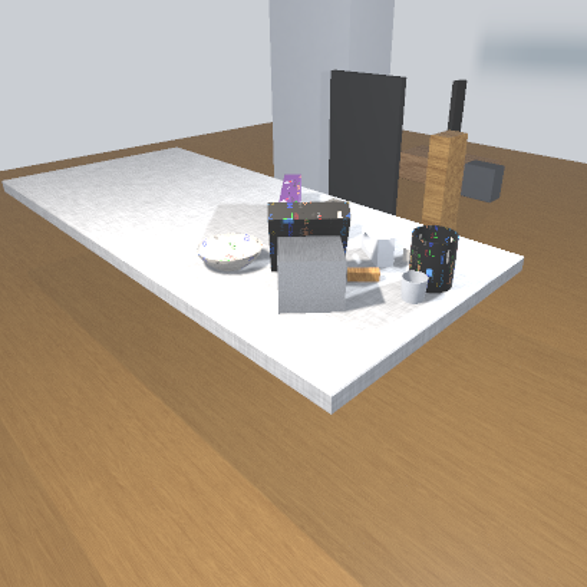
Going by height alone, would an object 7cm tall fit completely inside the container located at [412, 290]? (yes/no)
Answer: No
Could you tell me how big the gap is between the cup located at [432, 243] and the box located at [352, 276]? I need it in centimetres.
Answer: 5
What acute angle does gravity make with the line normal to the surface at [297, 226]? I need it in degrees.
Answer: 64
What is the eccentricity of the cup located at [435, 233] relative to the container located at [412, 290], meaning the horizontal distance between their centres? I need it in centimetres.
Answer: 6
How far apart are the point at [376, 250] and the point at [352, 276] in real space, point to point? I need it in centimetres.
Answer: 7
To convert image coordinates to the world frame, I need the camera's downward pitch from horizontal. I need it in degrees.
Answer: 30
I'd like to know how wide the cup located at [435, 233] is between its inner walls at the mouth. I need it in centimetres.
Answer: 7
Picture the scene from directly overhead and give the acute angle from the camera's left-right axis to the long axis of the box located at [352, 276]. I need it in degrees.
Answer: 4
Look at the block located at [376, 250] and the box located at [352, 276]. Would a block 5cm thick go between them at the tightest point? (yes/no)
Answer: No
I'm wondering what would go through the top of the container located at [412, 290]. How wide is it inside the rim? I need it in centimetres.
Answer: 4
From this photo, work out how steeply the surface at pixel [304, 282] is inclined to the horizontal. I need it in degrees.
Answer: 90
